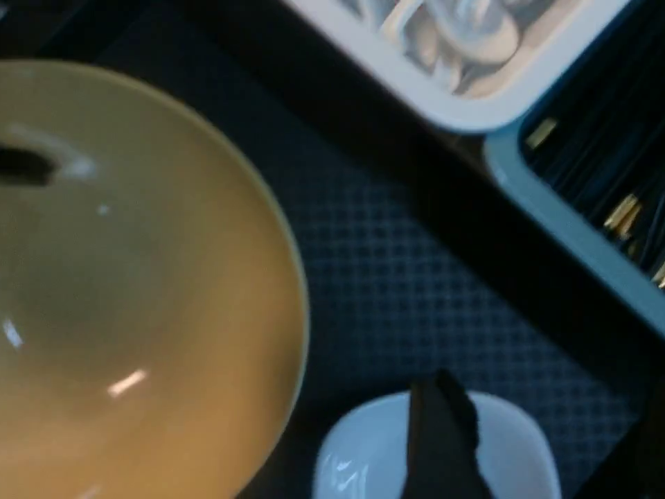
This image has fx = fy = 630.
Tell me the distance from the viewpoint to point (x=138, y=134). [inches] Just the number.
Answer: 11.3
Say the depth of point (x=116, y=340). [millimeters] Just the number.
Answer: 334
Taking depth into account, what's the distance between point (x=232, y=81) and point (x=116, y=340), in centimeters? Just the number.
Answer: 15.9
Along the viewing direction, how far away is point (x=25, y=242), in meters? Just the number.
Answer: 0.325
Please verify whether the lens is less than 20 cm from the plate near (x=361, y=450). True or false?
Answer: False
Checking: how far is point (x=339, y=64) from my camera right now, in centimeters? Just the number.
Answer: 36.7
